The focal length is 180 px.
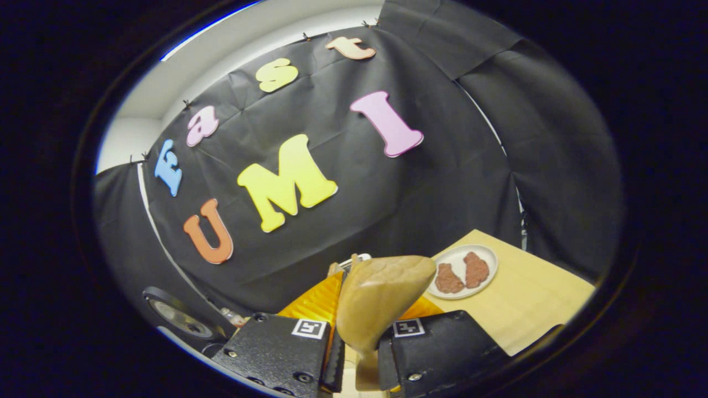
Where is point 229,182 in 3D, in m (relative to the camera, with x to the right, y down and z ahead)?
(-0.547, -0.098, 0.623)

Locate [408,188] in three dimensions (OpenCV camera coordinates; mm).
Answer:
(185, -57, 618)

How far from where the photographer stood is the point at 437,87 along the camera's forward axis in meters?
0.571

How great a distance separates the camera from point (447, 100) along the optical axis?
0.576 m

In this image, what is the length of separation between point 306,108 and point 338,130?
19.1 cm

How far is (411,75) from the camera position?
0.571m

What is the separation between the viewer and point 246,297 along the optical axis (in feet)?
1.979

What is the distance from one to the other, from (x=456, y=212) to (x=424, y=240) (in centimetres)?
17.9

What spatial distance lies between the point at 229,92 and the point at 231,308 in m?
1.297

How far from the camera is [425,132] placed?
59.9 centimetres

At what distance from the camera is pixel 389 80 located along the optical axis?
578mm

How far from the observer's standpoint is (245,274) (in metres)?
0.615

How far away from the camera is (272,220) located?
0.641 meters

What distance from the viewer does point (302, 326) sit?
61 millimetres

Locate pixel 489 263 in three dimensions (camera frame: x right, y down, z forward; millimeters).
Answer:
(328, 172, 325)

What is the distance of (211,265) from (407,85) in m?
1.277

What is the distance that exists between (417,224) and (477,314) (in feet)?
1.443

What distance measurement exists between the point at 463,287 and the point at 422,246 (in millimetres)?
326
